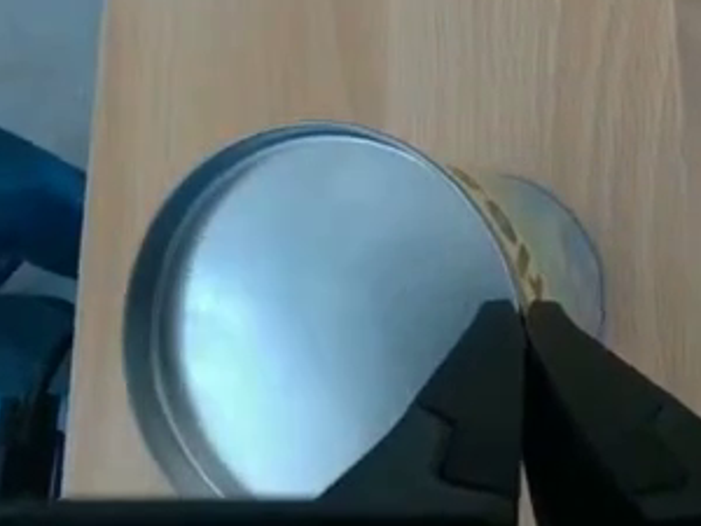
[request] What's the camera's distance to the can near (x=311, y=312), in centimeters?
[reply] 12.6 centimeters.
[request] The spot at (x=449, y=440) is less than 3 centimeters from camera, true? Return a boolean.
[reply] False
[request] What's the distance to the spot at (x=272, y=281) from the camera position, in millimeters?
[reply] 130 millimeters.
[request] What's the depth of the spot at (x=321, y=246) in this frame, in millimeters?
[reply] 126 millimeters.
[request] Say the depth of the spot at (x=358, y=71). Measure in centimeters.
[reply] 23.7 centimeters.
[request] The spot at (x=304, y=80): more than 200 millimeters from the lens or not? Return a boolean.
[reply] True
